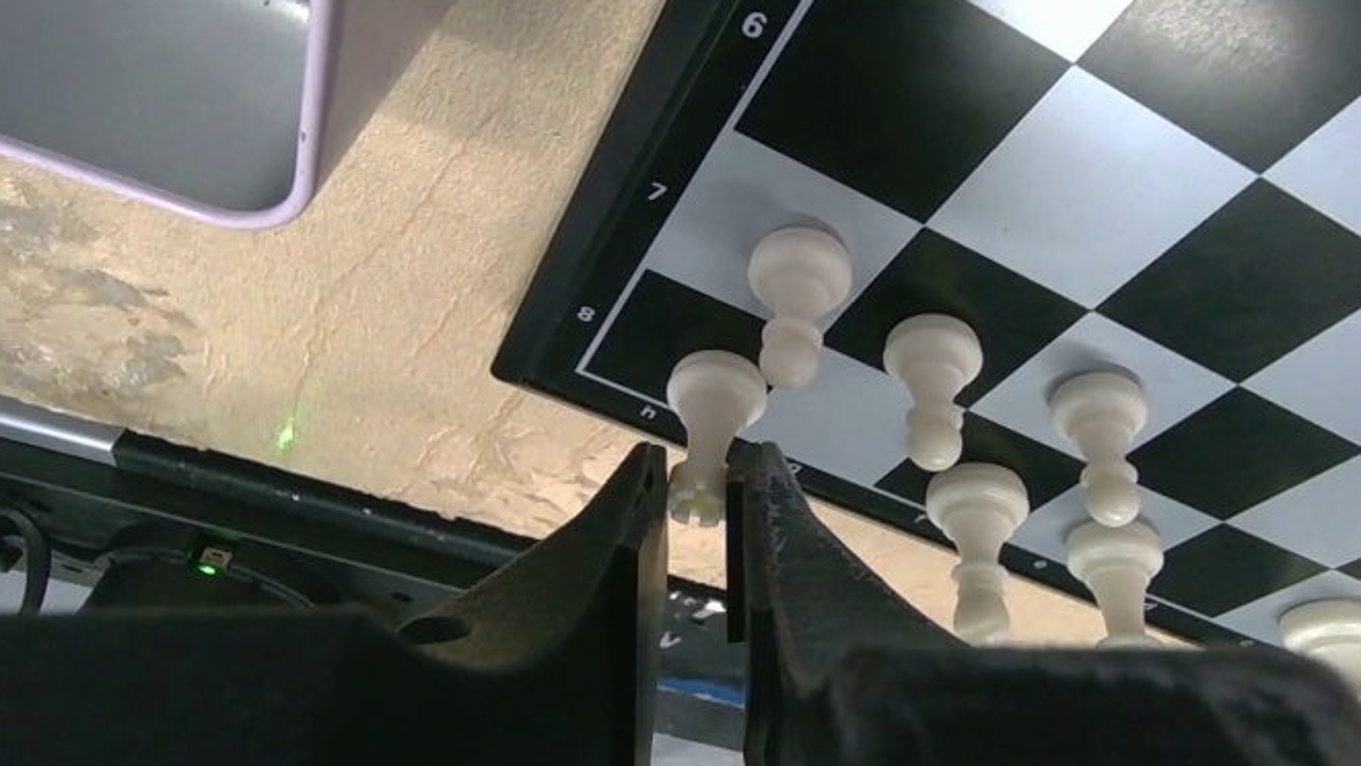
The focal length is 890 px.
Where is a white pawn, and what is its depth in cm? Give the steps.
Pixel: (799, 266)
Edge pixels: (799, 227), (799, 388)
Apparent size = 388 - 227 = 161 px
True size ≈ 2.4 cm
Distance from the camera = focal length · true size / apparent size = 890 · 2.4 / 161 = 13.3 cm
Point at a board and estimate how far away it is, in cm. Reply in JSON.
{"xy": [1168, 66], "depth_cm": 10.7}
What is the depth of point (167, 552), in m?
0.243
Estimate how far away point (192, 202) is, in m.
0.094
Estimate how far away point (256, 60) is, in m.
0.113
